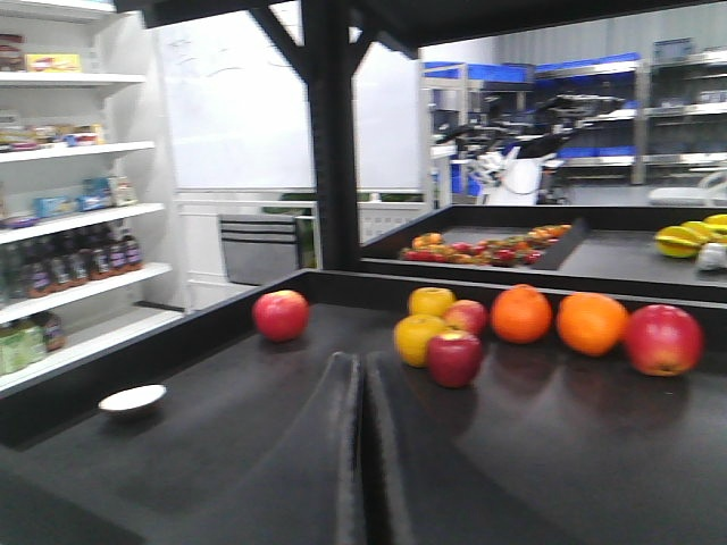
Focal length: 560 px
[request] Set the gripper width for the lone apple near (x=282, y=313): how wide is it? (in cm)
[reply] 9.7 cm
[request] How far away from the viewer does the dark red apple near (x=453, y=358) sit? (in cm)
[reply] 76.5 cm
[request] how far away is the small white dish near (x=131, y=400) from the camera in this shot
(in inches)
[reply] 30.0 in
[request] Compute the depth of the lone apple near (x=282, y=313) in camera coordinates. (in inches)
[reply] 38.4 in
